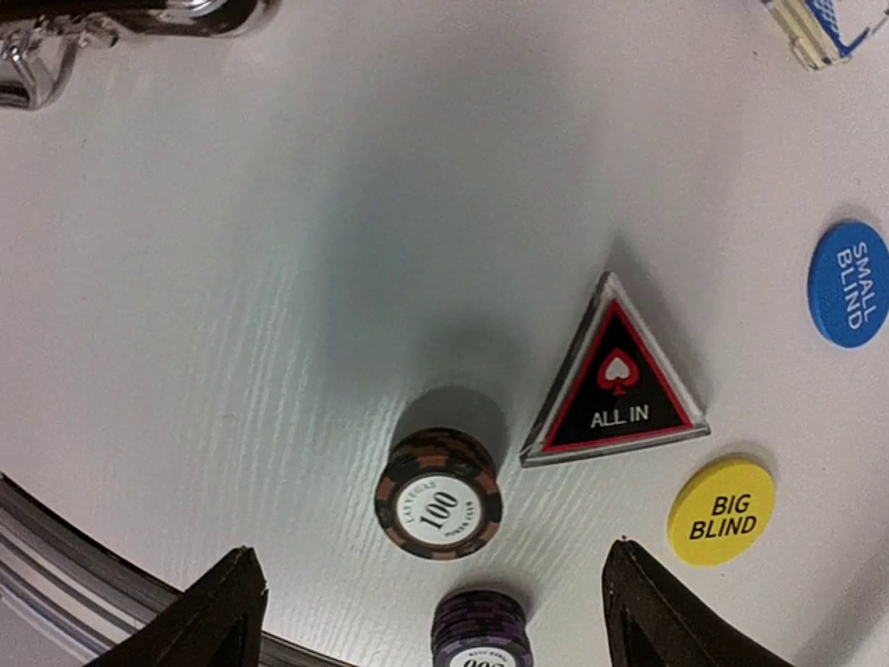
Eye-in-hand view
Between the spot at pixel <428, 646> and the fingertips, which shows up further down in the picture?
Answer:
The spot at pixel <428, 646> is further down in the picture.
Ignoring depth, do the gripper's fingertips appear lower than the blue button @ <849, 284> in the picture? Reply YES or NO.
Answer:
YES.
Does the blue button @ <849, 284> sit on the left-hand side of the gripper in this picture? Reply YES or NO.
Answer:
NO
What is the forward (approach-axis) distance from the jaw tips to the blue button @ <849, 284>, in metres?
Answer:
About 0.070 m along the axis.
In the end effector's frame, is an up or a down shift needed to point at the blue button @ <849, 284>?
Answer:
In the gripper frame, the vertical direction toward the blue button @ <849, 284> is up.
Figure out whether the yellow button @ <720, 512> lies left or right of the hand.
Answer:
The answer is right.
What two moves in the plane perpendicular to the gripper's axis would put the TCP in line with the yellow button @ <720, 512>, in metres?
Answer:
The gripper should go 0.115 m to the right and 0.046 m down.
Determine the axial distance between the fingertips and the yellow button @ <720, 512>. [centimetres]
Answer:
That'd be 4.9 cm.
